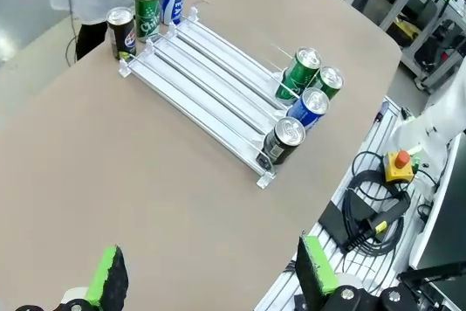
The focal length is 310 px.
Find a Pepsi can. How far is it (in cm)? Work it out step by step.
Pixel: (311, 106)
Edge pixels: (299, 98), (321, 116)
Size in the image = sqrt((321 - 299)**2 + (116 - 98)**2) = 28 px
True size ~ 4.7 cm
Depth = focal length * true size / size in the image = 310 * 4.7 / 28 = 52.0 cm
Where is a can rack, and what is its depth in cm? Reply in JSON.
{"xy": [213, 81], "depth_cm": 64.8}
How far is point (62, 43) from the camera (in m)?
1.743
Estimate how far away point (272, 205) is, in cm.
57.9
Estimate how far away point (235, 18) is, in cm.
72.4
